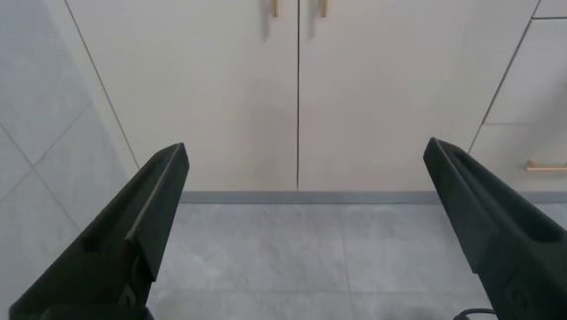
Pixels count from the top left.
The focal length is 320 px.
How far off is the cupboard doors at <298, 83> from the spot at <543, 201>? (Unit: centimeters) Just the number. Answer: 85.4
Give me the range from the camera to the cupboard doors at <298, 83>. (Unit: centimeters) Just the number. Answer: 67.3
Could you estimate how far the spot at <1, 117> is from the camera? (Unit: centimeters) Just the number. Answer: 48.4
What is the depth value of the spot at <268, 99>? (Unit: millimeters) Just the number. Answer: 699
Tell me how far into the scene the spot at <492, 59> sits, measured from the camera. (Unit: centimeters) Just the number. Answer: 62.7
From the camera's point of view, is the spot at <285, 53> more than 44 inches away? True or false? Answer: False.
